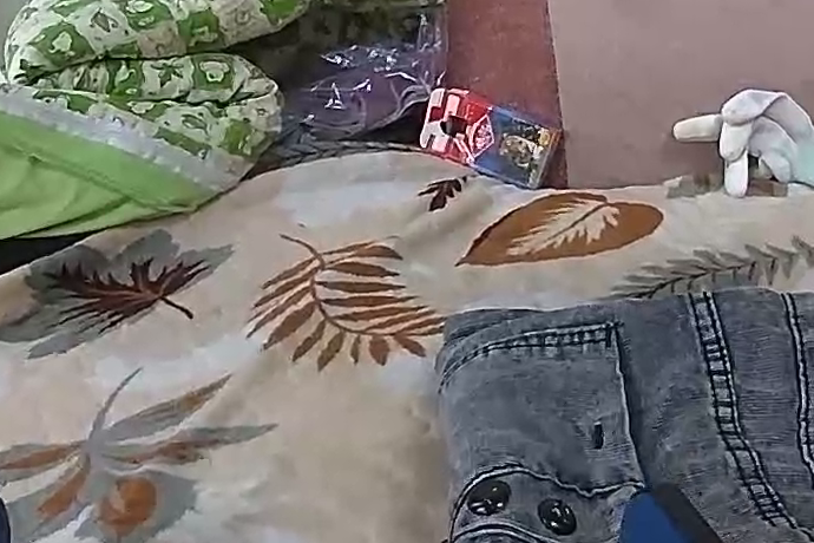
Getting the small red packet to the white glove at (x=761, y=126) means moving it which way on screen, right or left?
=> right
Is the small red packet too wide for fingers limited to a 0.097 metres opening? True or false?
=> false
